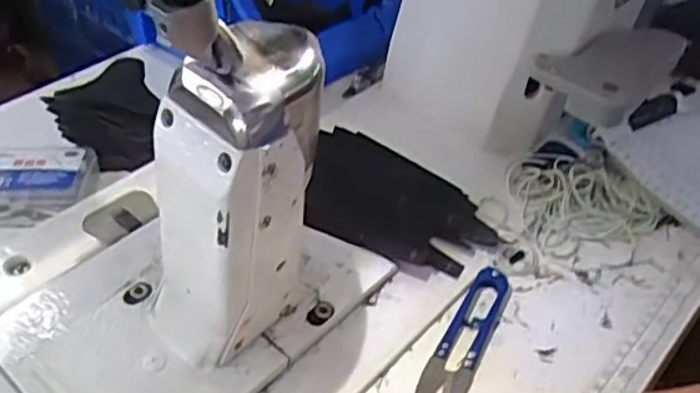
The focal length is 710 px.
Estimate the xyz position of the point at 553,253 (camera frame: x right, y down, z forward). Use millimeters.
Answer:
(138, 39, 484)

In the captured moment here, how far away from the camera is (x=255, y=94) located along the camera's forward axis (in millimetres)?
292

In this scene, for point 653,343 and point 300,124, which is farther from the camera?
point 653,343

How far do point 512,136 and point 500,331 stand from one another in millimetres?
183

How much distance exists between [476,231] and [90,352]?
256 mm

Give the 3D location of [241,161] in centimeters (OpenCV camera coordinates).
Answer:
(-4.6, -1.5, 29.8)

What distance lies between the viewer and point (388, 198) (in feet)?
1.60

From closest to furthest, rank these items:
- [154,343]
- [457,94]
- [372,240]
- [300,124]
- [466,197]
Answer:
[300,124]
[154,343]
[372,240]
[466,197]
[457,94]

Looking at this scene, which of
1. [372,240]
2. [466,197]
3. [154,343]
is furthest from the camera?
[466,197]

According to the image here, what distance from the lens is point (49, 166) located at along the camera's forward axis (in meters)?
0.51

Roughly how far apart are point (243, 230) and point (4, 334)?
0.17 meters

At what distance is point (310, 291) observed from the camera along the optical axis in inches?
16.68

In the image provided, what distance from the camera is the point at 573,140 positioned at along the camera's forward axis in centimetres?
55.9

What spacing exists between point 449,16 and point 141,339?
315mm

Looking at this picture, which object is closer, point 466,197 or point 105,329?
point 105,329

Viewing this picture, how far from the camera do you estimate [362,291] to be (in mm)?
440

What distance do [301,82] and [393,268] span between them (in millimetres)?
186

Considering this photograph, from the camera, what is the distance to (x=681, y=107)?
1.914 feet

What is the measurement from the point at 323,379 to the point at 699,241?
280mm

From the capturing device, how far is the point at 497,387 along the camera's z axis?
403mm

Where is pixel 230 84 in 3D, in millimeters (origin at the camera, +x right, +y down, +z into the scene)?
(-50, -47, 292)

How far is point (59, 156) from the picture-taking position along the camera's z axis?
20.27 inches
